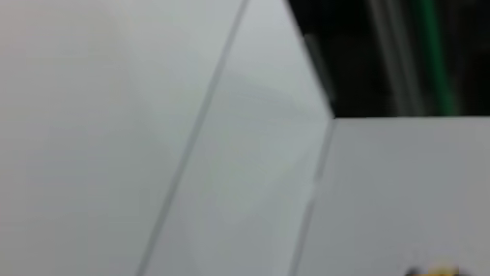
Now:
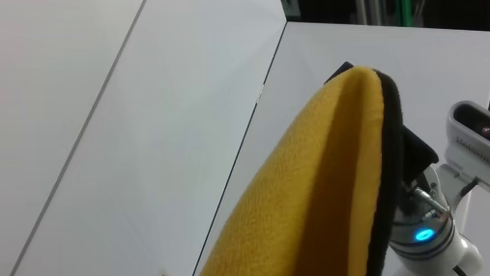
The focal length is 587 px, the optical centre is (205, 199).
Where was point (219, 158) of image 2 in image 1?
[278, 261]
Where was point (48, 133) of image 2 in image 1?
[114, 258]
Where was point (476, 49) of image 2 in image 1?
out of view
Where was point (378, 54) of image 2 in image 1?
[431, 146]
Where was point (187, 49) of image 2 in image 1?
[240, 159]
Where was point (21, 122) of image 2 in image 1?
[89, 251]
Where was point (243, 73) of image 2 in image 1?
[294, 173]
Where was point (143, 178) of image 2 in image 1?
out of view
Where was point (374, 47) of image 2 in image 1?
[426, 139]
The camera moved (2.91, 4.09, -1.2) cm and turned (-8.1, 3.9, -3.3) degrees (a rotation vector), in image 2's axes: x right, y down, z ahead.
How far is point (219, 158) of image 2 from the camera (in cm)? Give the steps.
Match in image 1: (278, 261)
Lens distortion: small
Without the rotation = (278, 261) rotated by (8.1, -3.9, 3.3) degrees = (236, 181)
Shift in y = 181 - 158 = 23 px
Pixels from centre = 181 - 199 = -18 px
Depth = (focal length * move down - pixels from centre * move ahead) / shift = (587 * 4.09 - (-18) * (-1.2)) / 23 = (2400.83 - 21.6) / 23 = 2379.23 / 23 = 103.4 cm
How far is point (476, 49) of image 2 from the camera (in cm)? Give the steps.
Match in image 1: out of view, so can't triangulate
Depth by eye ~ 106.8 cm
